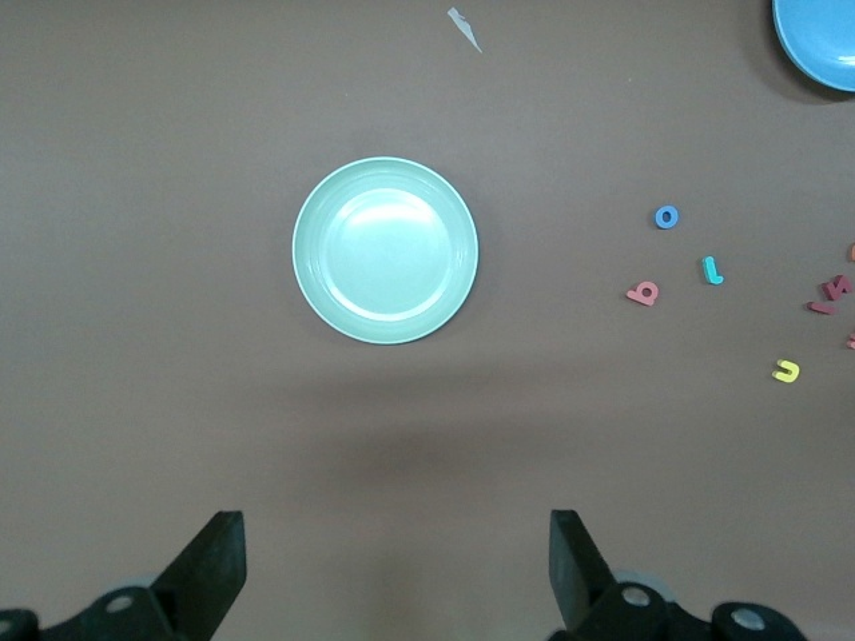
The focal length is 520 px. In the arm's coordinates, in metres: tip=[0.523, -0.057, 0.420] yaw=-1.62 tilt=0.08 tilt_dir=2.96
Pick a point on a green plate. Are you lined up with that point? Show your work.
Green plate: pixel (384, 233)
Going straight down, the gripper lands at: (426, 319)
Gap right in the picture: about -0.045 m
Gap up in the picture: about 0.094 m
Picture right, in the arm's axes = (cos(yaw), sin(yaw)) = (cos(-1.62), sin(-1.62)) = (-0.049, -0.999)
Picture up, in the arm's axes = (-sin(yaw), cos(yaw)) = (0.999, -0.049)
Move = gap right * picture right + gap up * picture up = -0.045 * (-0.049, -0.999) + 0.094 * (0.999, -0.049) = (0.096, 0.040) m
New position = tip + move = (0.523, -0.057) + (0.096, 0.040) = (0.619, -0.017) m
Length of the move = sqrt(0.096^2 + 0.040^2) = 0.104 m
Lined up (within 0.02 m)? 0.104 >= 0.02, so no
